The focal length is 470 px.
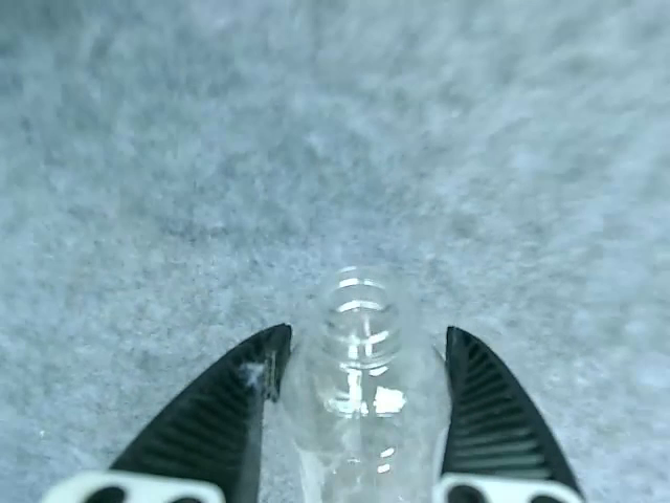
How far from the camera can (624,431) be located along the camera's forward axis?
16.6cm

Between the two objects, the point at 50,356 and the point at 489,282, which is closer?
the point at 489,282

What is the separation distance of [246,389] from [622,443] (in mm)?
143

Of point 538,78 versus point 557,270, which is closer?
point 538,78

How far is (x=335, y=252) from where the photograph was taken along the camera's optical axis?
140 mm

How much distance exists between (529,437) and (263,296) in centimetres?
9.0

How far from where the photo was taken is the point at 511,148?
0.121m

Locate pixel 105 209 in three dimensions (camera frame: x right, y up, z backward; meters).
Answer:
(-0.071, 0.013, -0.139)

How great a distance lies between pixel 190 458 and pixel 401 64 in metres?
0.095

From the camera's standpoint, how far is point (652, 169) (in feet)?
0.397

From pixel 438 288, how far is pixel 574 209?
0.044 m

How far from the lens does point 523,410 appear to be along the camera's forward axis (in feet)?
0.301

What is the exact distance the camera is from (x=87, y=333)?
163 mm

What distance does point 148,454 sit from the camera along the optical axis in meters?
0.080

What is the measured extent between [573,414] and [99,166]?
0.560 ft

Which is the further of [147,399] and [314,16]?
[147,399]

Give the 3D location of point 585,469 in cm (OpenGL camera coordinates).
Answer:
(9.0, -8.2, -17.7)

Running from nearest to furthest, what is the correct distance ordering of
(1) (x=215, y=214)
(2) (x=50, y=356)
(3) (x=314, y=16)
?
1. (3) (x=314, y=16)
2. (1) (x=215, y=214)
3. (2) (x=50, y=356)

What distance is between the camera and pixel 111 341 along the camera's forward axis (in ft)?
0.537

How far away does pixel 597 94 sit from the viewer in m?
0.114

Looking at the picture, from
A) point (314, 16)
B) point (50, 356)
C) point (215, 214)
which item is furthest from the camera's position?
point (50, 356)

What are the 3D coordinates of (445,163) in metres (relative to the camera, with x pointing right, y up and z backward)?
(0.026, 0.023, -0.125)
